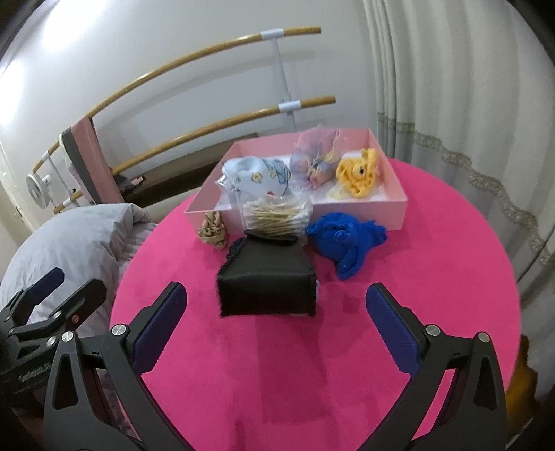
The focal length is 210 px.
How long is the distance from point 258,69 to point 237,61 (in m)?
0.158

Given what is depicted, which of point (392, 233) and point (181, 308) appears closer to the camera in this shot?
point (181, 308)

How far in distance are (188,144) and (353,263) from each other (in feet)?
5.132

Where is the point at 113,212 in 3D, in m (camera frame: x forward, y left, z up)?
(0.558, 0.533, 0.046)

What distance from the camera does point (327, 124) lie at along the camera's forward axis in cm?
148.4

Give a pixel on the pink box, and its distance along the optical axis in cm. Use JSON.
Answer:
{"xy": [364, 208], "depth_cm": 22.7}

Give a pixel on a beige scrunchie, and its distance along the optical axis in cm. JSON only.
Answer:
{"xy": [212, 231], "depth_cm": 25.9}

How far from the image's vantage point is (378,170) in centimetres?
31.6

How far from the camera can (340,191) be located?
307mm

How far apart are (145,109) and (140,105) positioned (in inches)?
1.98

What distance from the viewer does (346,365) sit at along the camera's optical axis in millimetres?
150

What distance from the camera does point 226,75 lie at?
1.139 meters

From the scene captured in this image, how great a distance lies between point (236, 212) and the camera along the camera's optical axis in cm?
26.5

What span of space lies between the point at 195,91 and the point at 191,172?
1.904 feet

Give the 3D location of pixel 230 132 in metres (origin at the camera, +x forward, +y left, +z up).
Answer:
(1.425, 0.324, 0.684)

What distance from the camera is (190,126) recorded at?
1.336 m

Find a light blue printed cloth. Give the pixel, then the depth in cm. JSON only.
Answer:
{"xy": [260, 177], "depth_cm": 28.3}

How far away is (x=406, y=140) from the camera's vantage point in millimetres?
1167

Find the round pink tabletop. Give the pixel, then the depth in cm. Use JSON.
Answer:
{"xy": [434, 278], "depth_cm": 18.2}

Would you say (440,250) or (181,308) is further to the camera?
(440,250)

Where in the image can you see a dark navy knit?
(236, 248)

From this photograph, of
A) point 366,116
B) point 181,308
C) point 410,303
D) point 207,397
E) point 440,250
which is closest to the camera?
point 181,308
